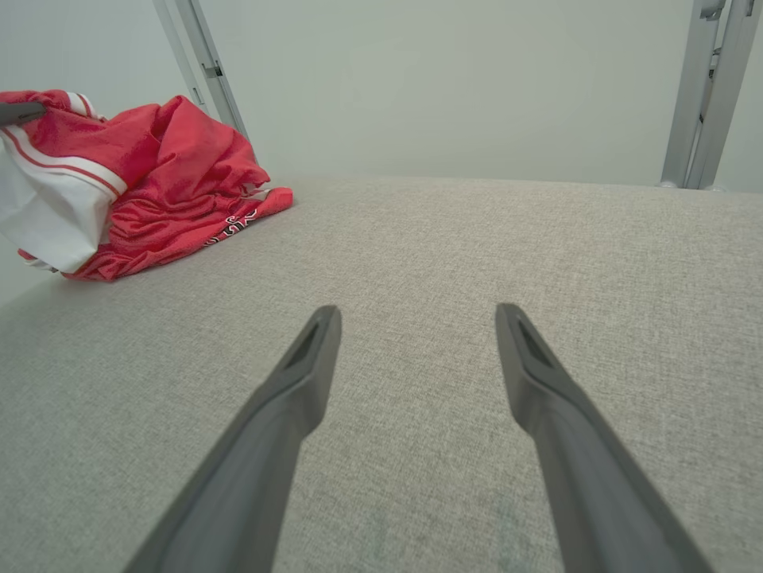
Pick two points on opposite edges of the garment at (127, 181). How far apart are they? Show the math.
True size ≈ 15.6 cm
Edges: (122, 276), (131, 110)
Size in pixels = √((131 − 122)² + (276 − 110)²) = 166 px
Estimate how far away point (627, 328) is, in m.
0.195
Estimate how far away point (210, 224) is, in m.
0.375
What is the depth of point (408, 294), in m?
0.248
